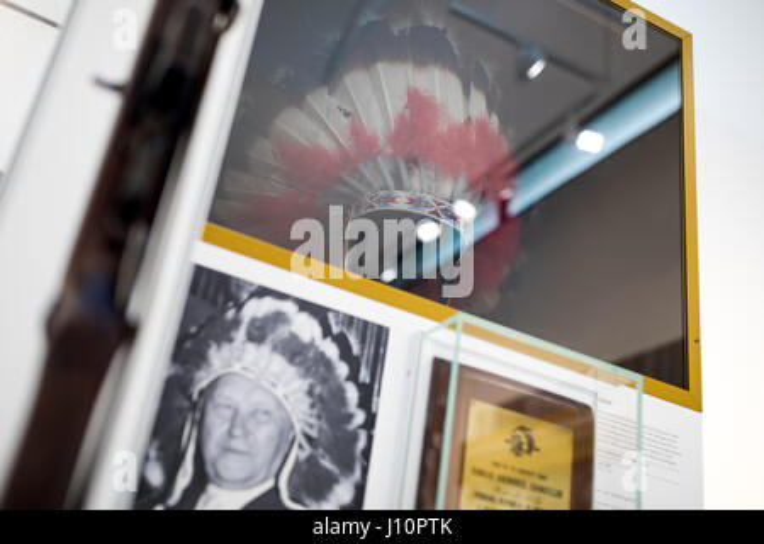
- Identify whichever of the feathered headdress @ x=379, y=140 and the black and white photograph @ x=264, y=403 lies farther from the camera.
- The feathered headdress is the farther one.
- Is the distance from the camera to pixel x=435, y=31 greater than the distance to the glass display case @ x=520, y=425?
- yep
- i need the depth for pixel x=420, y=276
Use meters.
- The camera is 1.394 meters from pixel x=420, y=276.
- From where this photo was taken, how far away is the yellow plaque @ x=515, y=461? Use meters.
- I'd estimate 1.231 meters.
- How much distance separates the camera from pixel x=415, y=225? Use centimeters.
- Roughly 141.1 centimeters.
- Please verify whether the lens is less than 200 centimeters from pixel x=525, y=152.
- yep
